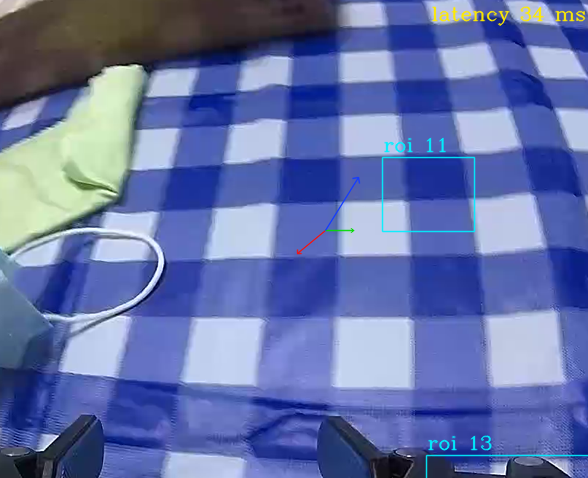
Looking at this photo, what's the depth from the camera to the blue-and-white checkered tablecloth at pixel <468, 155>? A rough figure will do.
24cm
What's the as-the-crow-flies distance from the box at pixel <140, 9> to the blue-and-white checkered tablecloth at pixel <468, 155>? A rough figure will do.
20cm
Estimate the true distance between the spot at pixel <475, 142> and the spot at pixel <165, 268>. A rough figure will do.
15cm
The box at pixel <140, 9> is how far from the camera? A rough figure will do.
29cm
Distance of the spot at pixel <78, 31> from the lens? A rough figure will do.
29cm
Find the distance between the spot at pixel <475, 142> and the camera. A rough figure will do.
24cm
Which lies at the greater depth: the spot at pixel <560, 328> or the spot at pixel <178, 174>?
the spot at pixel <178, 174>
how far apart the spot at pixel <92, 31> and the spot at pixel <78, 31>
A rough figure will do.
1cm
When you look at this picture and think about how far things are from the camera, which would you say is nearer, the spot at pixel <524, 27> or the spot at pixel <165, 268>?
the spot at pixel <165, 268>
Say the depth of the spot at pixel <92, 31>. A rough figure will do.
30cm
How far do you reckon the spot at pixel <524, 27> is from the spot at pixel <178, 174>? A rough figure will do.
22cm
